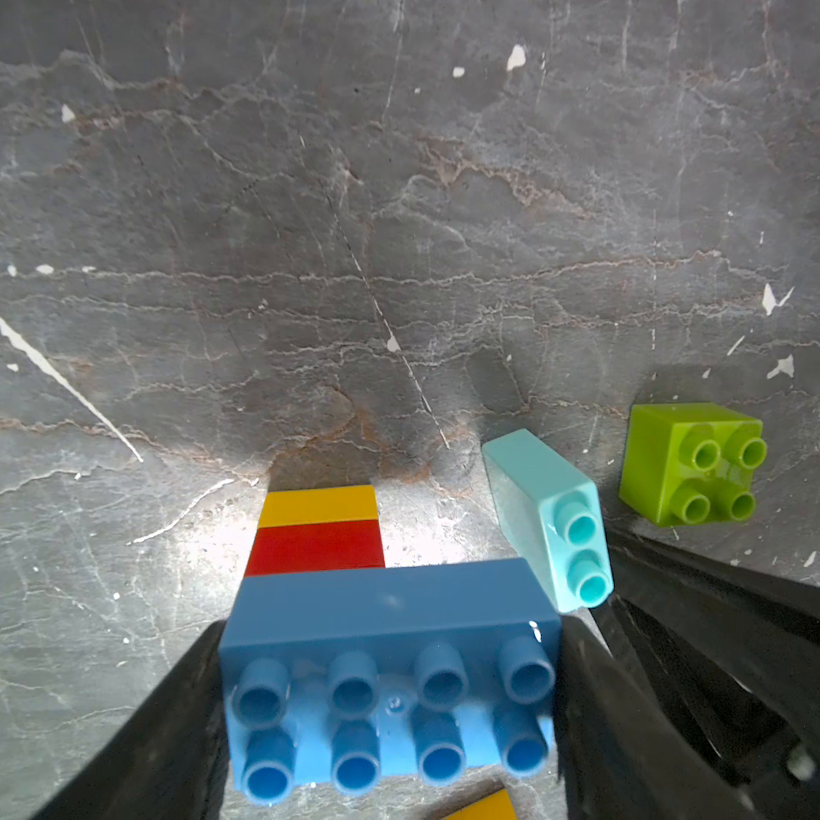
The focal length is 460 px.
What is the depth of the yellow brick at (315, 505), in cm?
12.6
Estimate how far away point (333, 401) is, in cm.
13.3
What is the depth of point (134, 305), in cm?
11.8
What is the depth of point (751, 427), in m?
0.137
